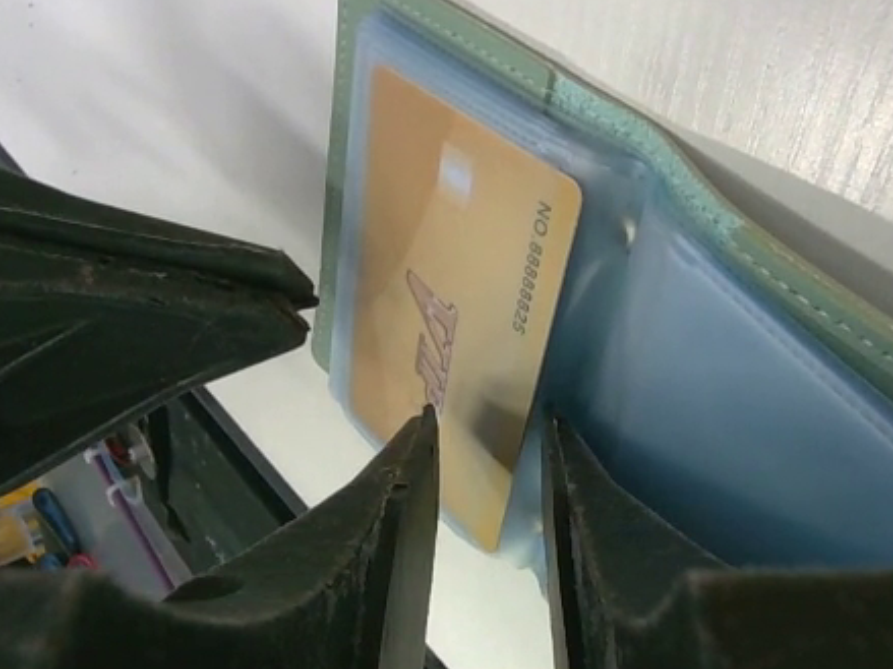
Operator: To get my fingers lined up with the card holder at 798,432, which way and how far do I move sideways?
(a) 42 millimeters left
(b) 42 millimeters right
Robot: b
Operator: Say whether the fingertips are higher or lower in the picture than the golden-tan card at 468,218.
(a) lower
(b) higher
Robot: a
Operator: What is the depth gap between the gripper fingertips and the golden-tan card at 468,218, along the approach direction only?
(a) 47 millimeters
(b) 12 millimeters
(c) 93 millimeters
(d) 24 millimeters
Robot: d
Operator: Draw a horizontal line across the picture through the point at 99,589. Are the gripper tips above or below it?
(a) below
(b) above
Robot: b
